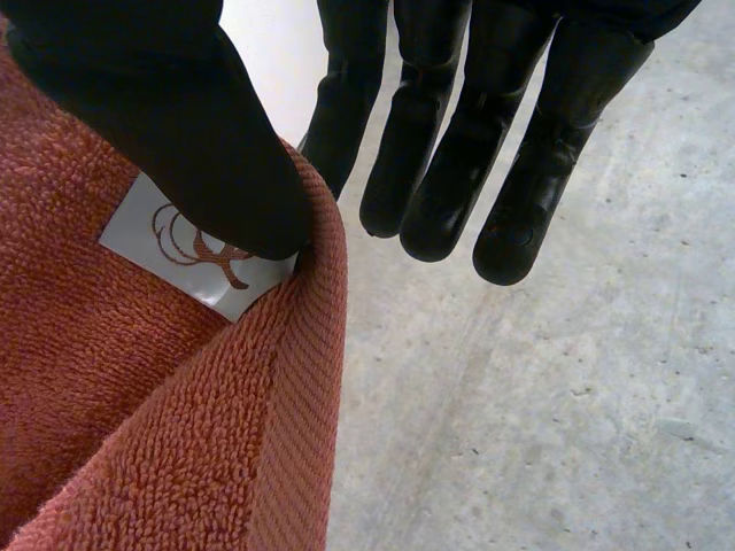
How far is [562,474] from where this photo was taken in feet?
2.020

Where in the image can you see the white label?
(185, 246)

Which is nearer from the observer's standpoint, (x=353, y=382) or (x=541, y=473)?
(x=541, y=473)

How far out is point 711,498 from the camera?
54.4 cm

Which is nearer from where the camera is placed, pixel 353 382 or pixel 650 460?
pixel 650 460

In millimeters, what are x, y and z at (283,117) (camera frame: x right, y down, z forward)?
(-193, -370, 1084)

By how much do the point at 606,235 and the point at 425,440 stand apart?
1.423 ft

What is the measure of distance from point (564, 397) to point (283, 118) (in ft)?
2.793

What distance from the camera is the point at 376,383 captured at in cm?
77.5

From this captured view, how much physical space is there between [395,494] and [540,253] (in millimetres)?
449

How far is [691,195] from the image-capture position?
690mm

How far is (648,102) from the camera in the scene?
2.539ft

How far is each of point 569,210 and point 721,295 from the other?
24.5cm

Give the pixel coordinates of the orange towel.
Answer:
(139, 402)

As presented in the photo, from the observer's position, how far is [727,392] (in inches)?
22.83

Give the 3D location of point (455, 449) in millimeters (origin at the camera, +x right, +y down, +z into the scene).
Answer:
(139, 269, 683)

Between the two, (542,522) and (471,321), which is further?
(471,321)

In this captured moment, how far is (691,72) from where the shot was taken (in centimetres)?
76.3

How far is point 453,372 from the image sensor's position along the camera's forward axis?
0.732m
